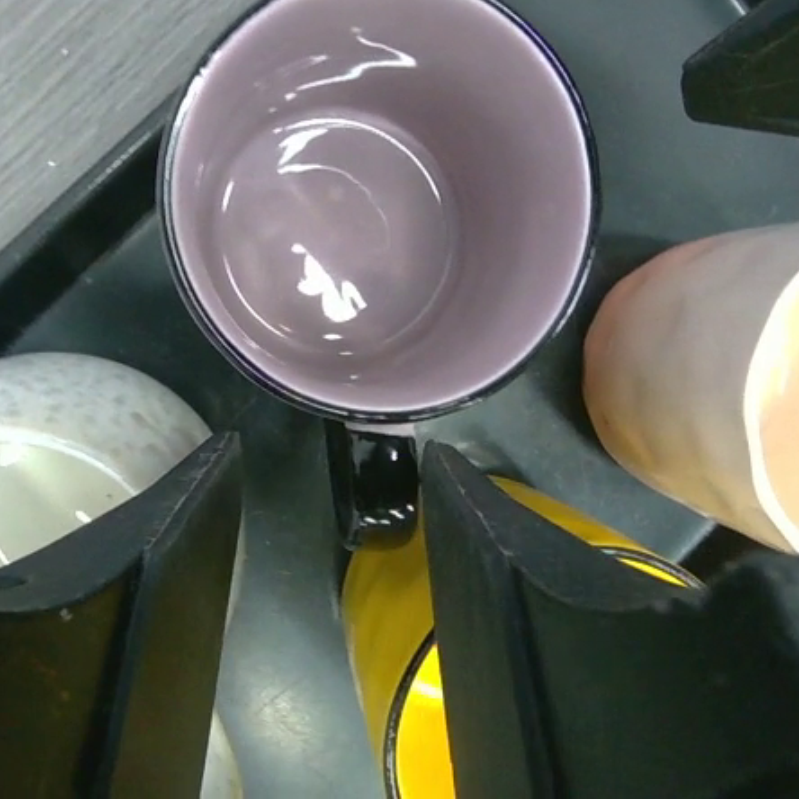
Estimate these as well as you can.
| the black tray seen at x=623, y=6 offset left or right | Right by 9.4 centimetres |
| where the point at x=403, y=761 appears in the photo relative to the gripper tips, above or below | Below |
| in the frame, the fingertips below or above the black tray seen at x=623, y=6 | Below |
